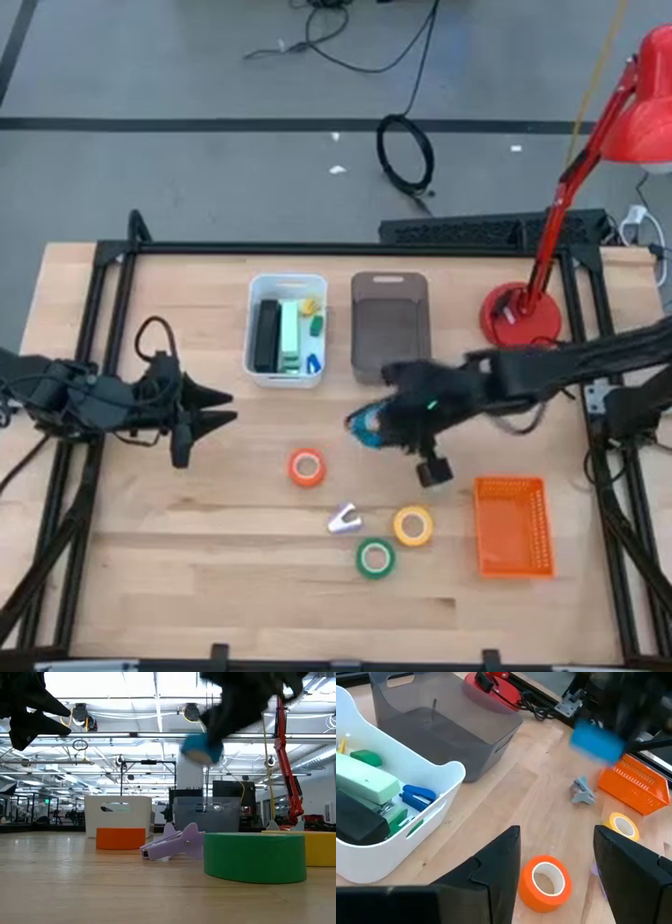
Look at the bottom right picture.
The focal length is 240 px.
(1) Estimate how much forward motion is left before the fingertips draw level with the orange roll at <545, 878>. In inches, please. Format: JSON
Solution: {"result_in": 6.1}
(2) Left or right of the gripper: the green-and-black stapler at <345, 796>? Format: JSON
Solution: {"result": "left"}
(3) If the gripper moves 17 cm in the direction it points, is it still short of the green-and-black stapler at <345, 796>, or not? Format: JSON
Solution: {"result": false}
